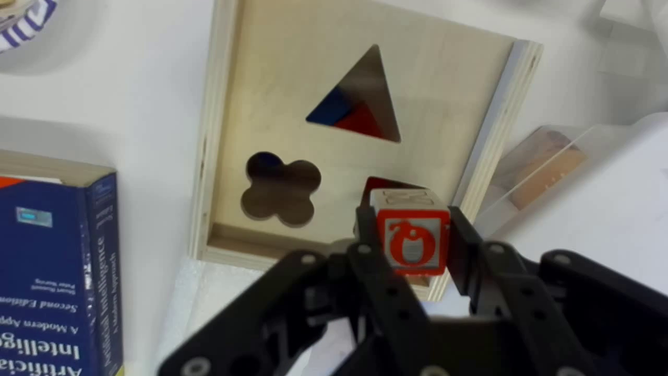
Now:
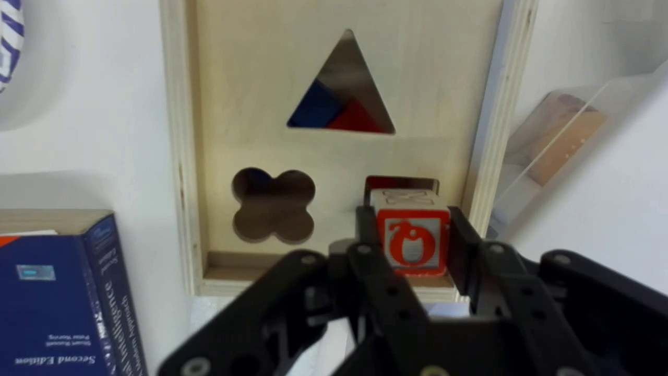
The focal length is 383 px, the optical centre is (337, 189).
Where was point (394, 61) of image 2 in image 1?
[411, 78]
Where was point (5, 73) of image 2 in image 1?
[38, 22]
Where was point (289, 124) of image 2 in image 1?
[307, 118]
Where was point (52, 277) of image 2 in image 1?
[49, 223]
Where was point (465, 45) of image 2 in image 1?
[474, 75]
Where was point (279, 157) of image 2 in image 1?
[294, 147]
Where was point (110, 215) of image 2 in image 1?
[113, 173]
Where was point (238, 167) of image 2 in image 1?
[255, 150]
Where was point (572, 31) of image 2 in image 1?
[570, 74]
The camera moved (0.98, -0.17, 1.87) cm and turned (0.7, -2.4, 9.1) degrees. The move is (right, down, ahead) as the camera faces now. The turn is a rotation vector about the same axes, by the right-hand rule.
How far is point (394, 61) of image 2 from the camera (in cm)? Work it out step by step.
Match in image 1: (411, 78)
Lens distortion: small
With the camera's turn undone = (411, 78) rotated by (-0.7, 2.4, -9.1) degrees = (409, 71)
Parallax in x = 409 − 394 = 15 px
Pixels from centre = 409 − 337 = 72 px
Depth = (focal length × move right − pixels from centre × move ahead) / parallax = (383 × 0.98 − 72 × 1.87) / 15 = (375.34 − 134.64) / 15 = 240.7 / 15 = 16.0 cm
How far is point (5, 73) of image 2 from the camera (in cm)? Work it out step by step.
Match in image 1: (38, 22)
Lens distortion: small
With the camera's turn undone = (38, 22) rotated by (-0.7, 2.4, -9.1) degrees = (43, 79)
Parallax in x = 43 − 5 = 38 px
Pixels from centre = 43 − 337 = -294 px
Depth = (focal length × move right − pixels from centre × move ahead) / parallax = (383 × 0.98 − (-294) × 1.87) / 38 = (375.34 − (-549.78)) / 38 = 925.12 / 38 = 24.3 cm
